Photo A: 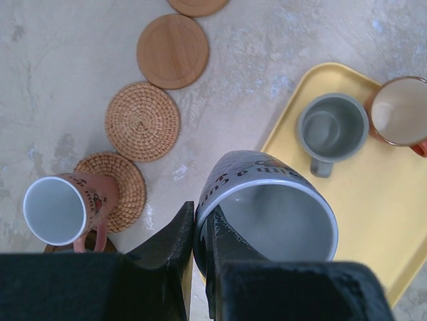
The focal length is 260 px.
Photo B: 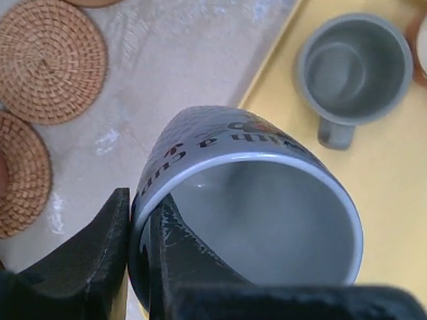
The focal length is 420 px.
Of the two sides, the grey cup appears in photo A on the right.
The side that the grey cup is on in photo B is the right.
